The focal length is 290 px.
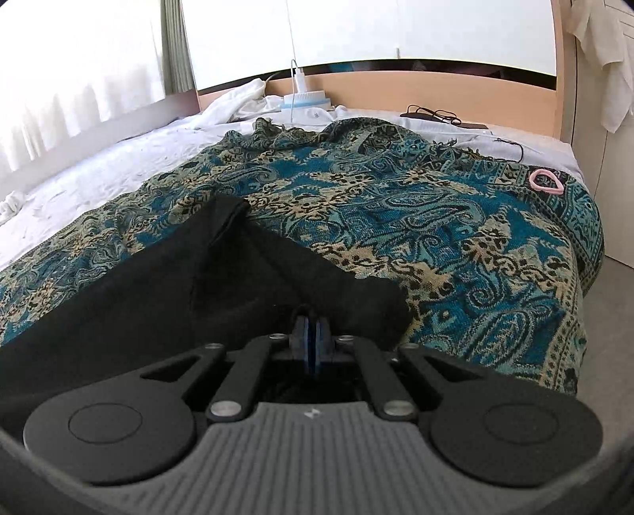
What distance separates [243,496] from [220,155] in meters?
0.482

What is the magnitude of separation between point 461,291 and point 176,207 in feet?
0.950

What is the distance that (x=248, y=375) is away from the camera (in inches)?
2.76

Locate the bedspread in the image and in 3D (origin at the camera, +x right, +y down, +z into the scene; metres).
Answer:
(436,221), at (0.097, -0.024, 0.220)

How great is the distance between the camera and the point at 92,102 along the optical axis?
104.6 cm

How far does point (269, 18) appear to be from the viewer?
76.2cm

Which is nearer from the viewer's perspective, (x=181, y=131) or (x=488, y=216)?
(x=488, y=216)

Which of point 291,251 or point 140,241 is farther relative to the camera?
point 140,241

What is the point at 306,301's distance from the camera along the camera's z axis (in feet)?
0.513

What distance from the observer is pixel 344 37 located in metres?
0.655

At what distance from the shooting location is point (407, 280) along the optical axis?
0.577ft

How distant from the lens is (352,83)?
0.727 meters

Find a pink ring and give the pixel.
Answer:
(546,182)

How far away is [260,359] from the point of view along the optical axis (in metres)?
0.079

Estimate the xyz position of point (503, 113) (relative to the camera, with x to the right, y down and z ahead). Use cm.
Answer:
(41.8, -30.6, 50.1)

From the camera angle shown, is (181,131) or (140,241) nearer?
(140,241)

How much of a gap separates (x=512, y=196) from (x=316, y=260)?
208mm

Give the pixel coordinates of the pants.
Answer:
[158,293]

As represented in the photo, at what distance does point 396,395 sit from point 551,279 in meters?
0.167

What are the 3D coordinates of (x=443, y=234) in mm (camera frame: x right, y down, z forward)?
(97, -13, 208)
